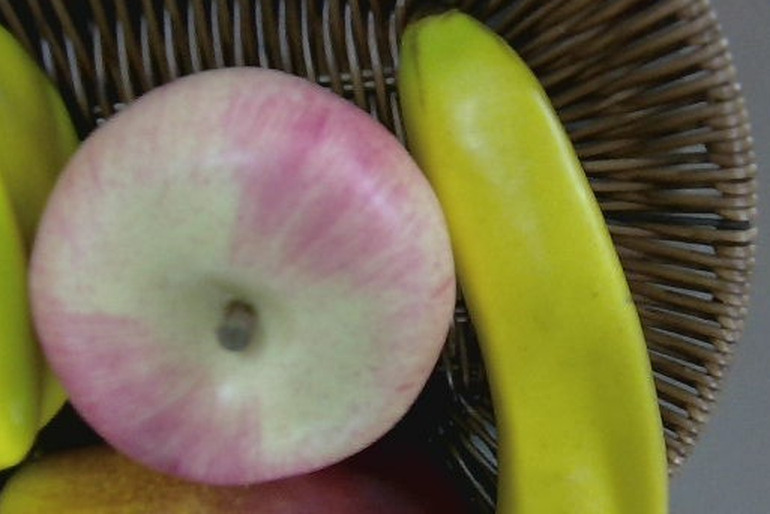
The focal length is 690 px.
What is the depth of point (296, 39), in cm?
16.7
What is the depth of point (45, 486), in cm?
16.5
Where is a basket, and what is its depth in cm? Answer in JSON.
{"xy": [123, 8], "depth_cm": 16.0}
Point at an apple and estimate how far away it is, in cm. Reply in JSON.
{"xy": [243, 281], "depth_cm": 11.6}
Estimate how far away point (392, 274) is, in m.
0.12
